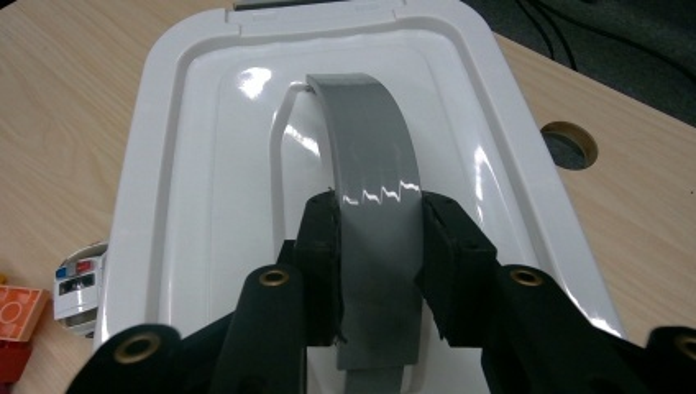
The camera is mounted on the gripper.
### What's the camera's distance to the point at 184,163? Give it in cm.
15.6 cm.

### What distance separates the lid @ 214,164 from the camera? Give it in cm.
15.7 cm.

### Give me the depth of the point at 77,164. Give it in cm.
29.7 cm.

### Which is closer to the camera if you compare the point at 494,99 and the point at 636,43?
The point at 494,99.

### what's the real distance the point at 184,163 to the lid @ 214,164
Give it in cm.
1.3 cm.

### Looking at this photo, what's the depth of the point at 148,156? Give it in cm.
14.8 cm.

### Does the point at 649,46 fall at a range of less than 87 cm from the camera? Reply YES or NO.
NO.

